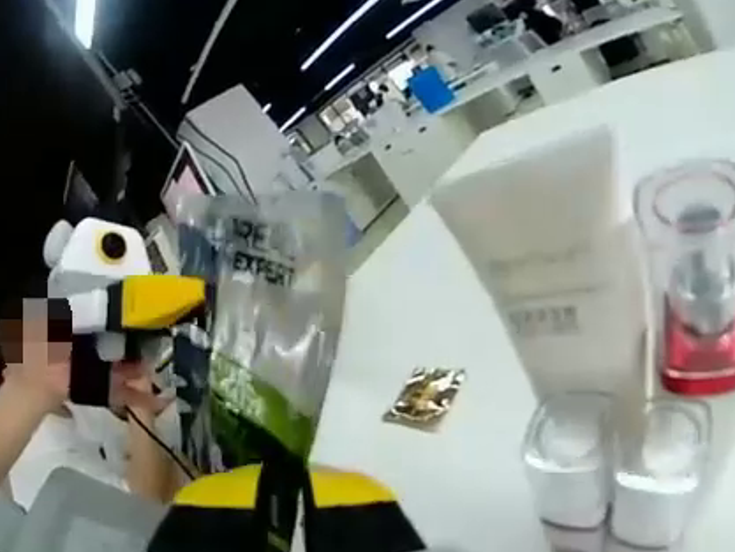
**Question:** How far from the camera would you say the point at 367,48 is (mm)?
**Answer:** 4876 mm

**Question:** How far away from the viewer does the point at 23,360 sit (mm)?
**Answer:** 179 mm

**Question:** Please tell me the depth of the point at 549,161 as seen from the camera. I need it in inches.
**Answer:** 3.1 in

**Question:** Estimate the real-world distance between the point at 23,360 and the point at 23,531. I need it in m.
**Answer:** 0.133 m

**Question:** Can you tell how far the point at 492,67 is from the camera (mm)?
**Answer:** 2932 mm

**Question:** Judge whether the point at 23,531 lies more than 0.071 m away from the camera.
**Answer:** yep

